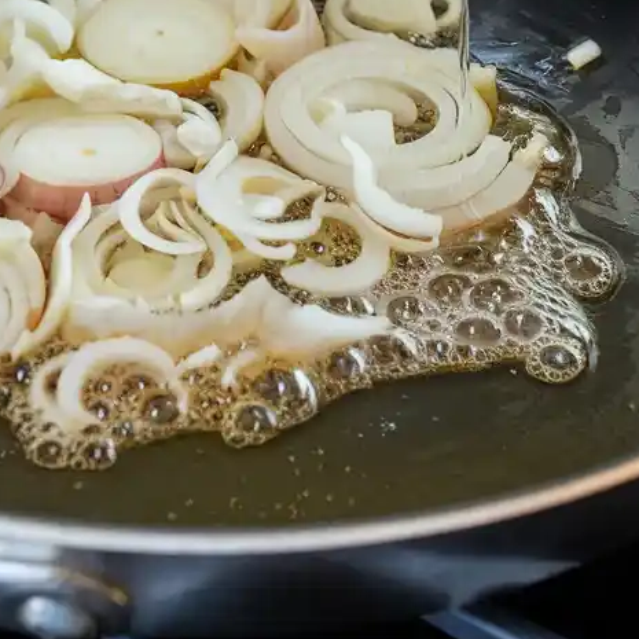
The estimated length of the sliced onion @ [228, 323] is 62 mm.
The sliced onion @ [228, 323] lies at roughly 528 mm from the camera.
